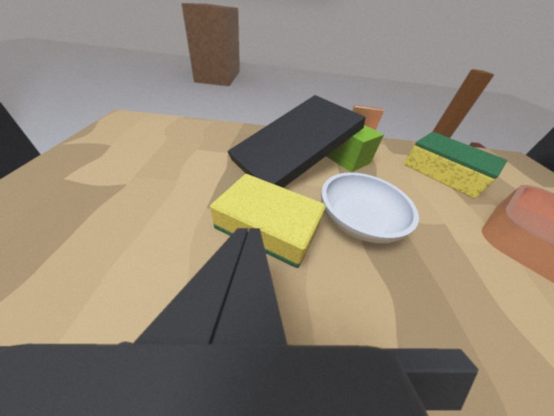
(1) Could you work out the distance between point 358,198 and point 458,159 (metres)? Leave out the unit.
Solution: 0.15
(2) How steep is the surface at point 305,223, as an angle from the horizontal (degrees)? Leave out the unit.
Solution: 0
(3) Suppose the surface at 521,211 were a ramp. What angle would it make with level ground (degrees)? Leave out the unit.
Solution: 1
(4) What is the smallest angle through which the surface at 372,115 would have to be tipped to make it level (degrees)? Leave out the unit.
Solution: 90
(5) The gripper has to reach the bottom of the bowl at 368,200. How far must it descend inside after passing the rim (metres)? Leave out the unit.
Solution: 0.02
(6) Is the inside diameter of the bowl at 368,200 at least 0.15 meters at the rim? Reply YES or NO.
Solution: NO
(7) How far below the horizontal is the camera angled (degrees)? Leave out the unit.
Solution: 44
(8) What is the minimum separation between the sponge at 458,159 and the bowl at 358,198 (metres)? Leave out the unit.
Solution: 0.12
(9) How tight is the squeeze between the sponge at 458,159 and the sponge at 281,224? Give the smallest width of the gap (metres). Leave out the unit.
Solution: 0.21
